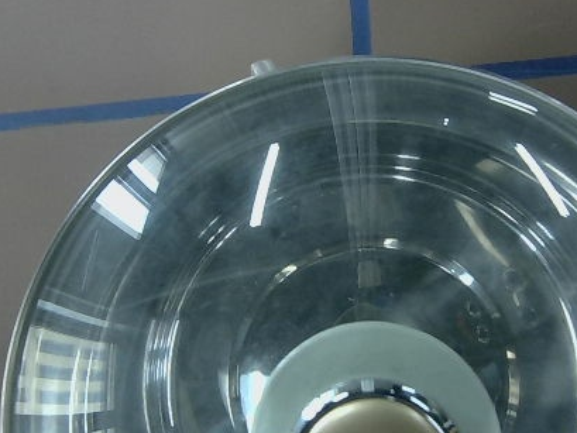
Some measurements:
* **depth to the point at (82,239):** 9 inches.
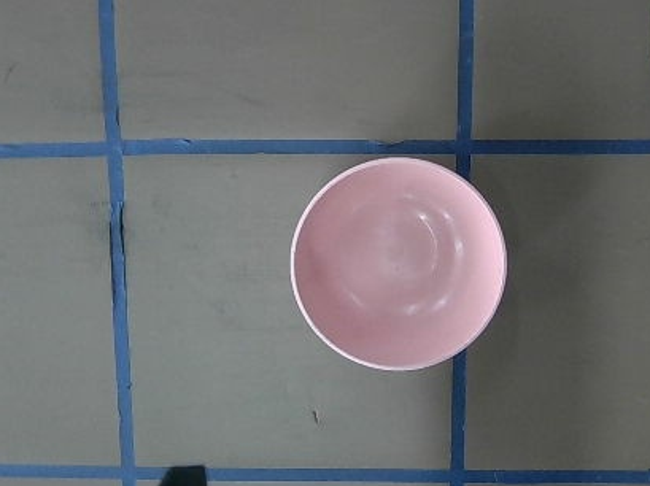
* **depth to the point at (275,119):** 20 inches.
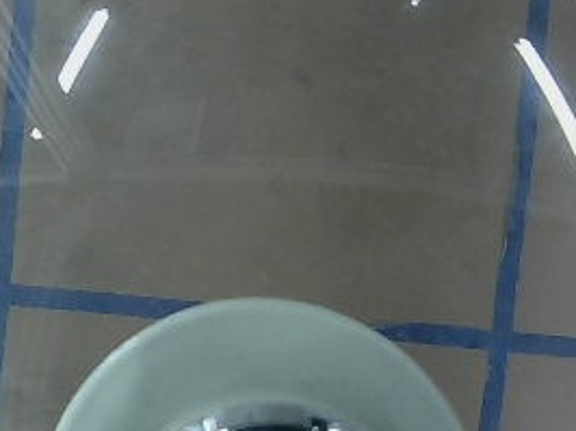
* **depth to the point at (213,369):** 6 inches.
